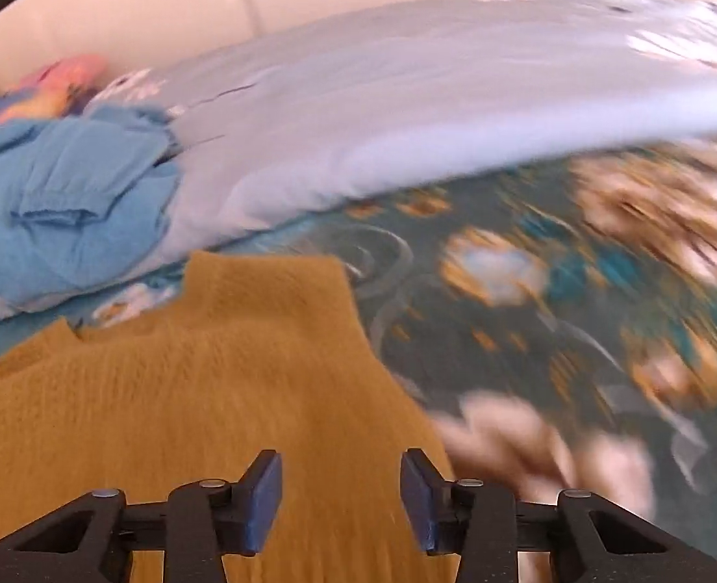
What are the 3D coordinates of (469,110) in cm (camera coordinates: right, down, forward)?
(10.2, -16.8, 41.9)

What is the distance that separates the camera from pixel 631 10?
0.776 metres

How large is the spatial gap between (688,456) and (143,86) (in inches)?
51.44

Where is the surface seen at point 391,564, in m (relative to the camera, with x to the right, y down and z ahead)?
(0.014, 0.111, 0.176)

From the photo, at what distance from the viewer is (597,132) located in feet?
1.315

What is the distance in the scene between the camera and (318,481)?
0.699ft

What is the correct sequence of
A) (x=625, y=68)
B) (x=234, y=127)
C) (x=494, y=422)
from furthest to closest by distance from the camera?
1. (x=234, y=127)
2. (x=625, y=68)
3. (x=494, y=422)

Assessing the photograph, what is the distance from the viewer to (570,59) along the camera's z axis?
49.0 cm

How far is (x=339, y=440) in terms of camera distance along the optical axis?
0.228 m

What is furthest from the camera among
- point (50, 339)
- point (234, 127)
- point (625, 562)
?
point (234, 127)

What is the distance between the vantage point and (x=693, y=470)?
0.589 ft

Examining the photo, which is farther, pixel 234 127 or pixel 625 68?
pixel 234 127

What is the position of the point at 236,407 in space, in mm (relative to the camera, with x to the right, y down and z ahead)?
(-67, 63, 255)

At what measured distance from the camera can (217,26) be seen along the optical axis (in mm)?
1491

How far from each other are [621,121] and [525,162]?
11.3 cm

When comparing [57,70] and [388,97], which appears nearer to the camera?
[388,97]

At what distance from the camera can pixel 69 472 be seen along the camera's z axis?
9.37 inches

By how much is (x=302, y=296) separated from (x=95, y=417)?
0.513 ft

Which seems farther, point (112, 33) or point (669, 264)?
point (112, 33)

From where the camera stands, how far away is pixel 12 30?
130.8 cm

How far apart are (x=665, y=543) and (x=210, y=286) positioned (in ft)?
1.079

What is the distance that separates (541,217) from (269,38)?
103.2 cm

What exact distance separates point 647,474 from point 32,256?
0.545 m
